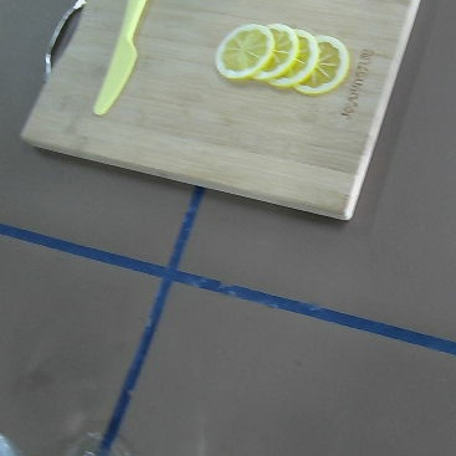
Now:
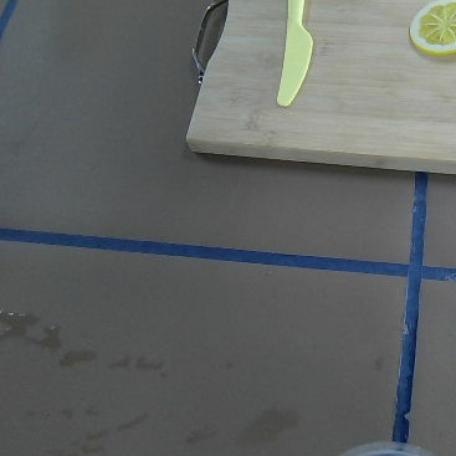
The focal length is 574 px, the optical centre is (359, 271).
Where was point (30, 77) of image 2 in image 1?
out of view
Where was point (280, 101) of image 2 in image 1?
[96, 110]
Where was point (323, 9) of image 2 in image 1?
[155, 24]
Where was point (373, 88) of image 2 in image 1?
[172, 106]
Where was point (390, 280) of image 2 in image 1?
[148, 278]
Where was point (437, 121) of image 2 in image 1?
[215, 143]
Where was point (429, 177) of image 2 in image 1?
[205, 191]
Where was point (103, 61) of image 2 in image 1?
out of view
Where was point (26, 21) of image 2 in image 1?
out of view
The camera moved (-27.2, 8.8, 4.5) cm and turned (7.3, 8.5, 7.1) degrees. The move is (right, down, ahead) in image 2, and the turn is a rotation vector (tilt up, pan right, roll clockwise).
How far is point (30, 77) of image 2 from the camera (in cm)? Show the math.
Same point in image 1: out of view, so can't triangulate
Estimated depth ≈ 50.7 cm
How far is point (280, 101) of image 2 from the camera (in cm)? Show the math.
Same point in image 1: (96, 110)
Lens distortion: small
Corrected for the turn = (96, 110) rotated by (-7.3, -8.5, -7.1) degrees = (-22, 217)
Disparity in x = -22 - 280 = -302 px
Pixels from centre = -22 - 359 = -381 px
Depth = (focal length * move right - pixels from centre * move ahead) / disparity = (574 * (-27.2) - (-381) * 4.5) / (-302) = (-15612.8 - (-1714.5)) / (-302) = -13898.3 / (-302) = 46.0 cm
